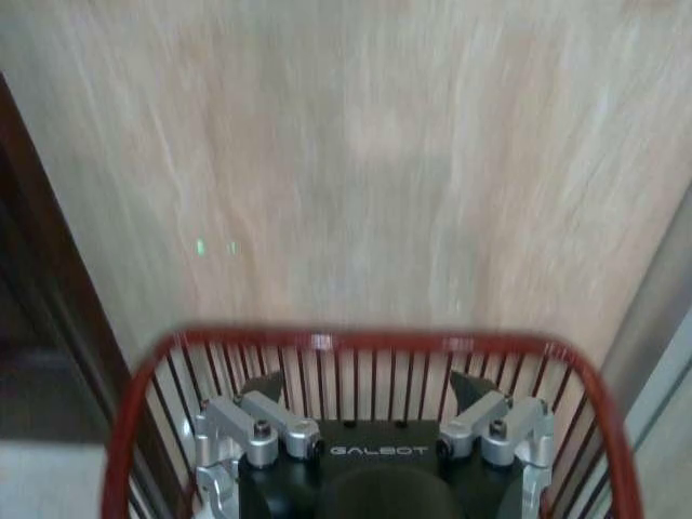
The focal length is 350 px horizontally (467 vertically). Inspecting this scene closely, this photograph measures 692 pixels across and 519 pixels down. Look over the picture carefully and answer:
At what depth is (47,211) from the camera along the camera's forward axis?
1.098ft
